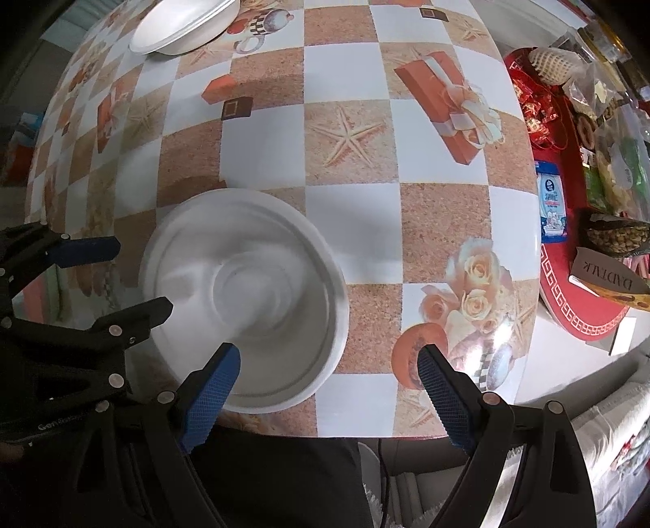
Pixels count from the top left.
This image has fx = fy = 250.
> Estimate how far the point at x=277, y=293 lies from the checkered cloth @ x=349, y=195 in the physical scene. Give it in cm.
7.9 cm
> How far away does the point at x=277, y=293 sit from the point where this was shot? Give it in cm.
16.5 cm
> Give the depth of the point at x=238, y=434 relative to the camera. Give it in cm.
19.3 cm
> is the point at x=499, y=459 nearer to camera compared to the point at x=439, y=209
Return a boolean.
true
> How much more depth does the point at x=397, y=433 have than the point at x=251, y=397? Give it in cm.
3.4 cm
